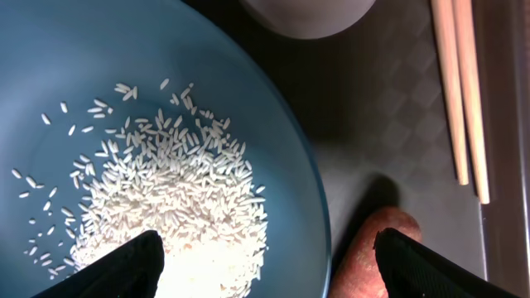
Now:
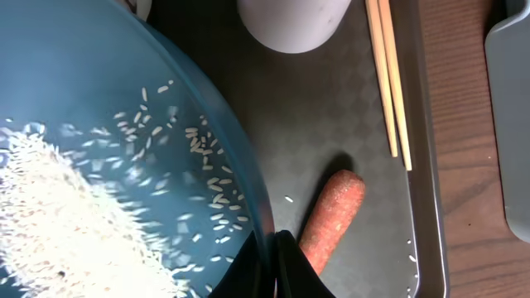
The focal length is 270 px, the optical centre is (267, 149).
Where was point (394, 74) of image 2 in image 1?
[469, 62]
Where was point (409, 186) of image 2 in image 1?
[483, 223]
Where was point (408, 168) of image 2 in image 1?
[484, 200]
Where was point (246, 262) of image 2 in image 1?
on the gripper
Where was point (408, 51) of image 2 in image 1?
[494, 25]
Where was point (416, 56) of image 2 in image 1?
[508, 32]
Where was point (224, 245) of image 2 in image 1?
out of view
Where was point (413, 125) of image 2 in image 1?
[495, 138]
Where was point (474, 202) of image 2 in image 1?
out of view
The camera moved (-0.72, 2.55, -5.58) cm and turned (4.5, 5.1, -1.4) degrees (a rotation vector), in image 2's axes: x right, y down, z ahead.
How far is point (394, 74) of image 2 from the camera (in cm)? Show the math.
In image 1: (469, 62)
Lens distortion: small
Without the rotation = (469, 62) rotated by (-4.5, -5.1, 1.4) degrees = (432, 93)
Disparity in x = 432 - 394 = 38 px
Pixels from centre = 432 - 267 = 165 px
Depth = (focal length * move right - pixels from centre * move ahead) / disparity = (270 * (-0.72) - 165 * (-5.58)) / 38 = (-194.4 - (-920.7)) / 38 = 726.3 / 38 = 19.1 cm
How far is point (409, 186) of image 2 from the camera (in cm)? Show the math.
In image 1: (483, 223)
Lens distortion: small
Without the rotation = (483, 223) rotated by (-4.5, -5.1, 1.4) degrees = (449, 246)
Disparity in y = 246 - 186 = 60 px
Pixels from centre = 246 - 149 = 97 px
Depth = (focal length * move down - pixels from centre * move ahead) / disparity = (270 * 2.55 - 97 * (-5.58)) / 60 = (688.5 - (-541.26)) / 60 = 1229.76 / 60 = 20.5 cm
